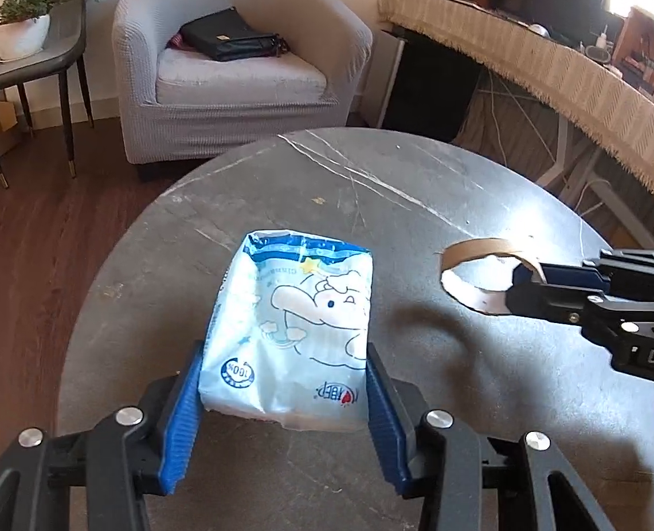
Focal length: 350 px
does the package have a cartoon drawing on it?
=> Yes, there's a cartoon character printed on the front.
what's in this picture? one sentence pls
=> A blue and white plastic package sits between blue-padded gripper jaws over a round grey marble-look table, with a second gripper holding a beige ring on the right and an armchair behind.
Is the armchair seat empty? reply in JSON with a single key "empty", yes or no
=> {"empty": "no"}
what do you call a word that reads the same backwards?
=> A palindrome
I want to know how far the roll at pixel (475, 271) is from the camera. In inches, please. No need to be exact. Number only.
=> 9
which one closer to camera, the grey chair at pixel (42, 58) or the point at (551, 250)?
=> point at (551, 250)
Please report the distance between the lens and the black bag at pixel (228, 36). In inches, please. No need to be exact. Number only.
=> 36
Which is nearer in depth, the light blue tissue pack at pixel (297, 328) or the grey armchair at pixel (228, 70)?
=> light blue tissue pack
